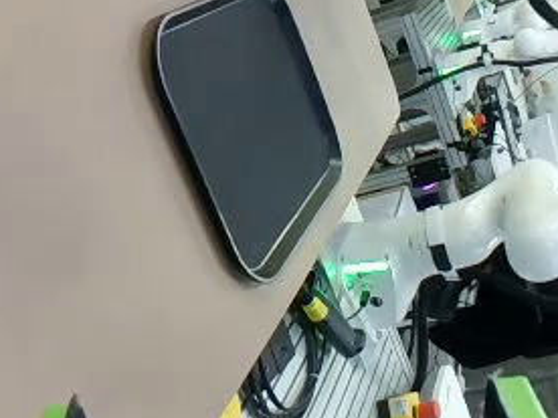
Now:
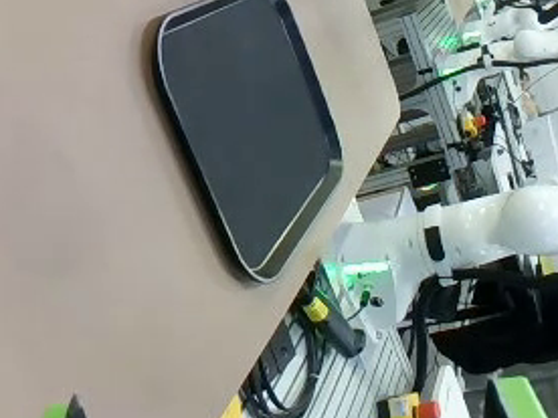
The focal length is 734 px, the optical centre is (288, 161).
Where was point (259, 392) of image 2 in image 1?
[259, 392]
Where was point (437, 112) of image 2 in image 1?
[437, 111]
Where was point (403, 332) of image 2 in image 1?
[403, 331]
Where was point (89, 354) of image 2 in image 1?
[88, 354]
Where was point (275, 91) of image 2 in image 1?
[275, 91]
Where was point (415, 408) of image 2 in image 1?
[415, 408]
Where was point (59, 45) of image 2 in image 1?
[58, 45]
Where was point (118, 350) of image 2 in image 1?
[117, 350]
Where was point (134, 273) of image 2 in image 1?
[133, 273]
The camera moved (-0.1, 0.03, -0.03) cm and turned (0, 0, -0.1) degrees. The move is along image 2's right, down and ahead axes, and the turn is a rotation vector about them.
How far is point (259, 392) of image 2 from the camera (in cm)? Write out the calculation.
In image 1: (259, 392)
Lens distortion: too large to triangulate
Depth: about 90.4 cm
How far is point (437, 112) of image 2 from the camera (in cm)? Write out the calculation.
In image 1: (437, 111)
Lens distortion: small
Without the rotation = (437, 111) rotated by (0, 0, 0.1) degrees = (437, 111)
Shift in y = 111 - 112 = -1 px, too small to triangulate
Depth: about 275.8 cm
